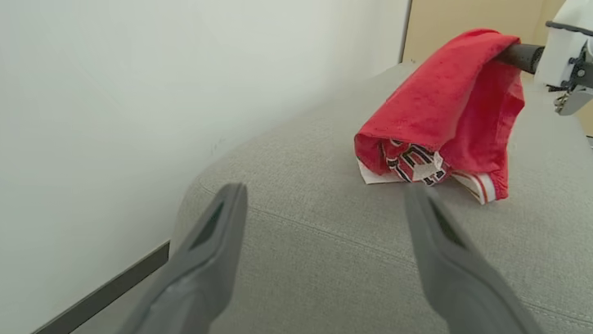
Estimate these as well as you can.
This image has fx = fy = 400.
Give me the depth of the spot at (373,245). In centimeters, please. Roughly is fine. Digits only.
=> 42
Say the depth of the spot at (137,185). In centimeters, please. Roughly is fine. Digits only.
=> 78
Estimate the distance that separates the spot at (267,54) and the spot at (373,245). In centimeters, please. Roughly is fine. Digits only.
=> 72
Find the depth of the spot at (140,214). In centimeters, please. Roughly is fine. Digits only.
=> 81
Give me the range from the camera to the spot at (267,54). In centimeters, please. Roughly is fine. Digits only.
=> 102
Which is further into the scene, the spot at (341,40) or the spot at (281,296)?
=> spot at (341,40)
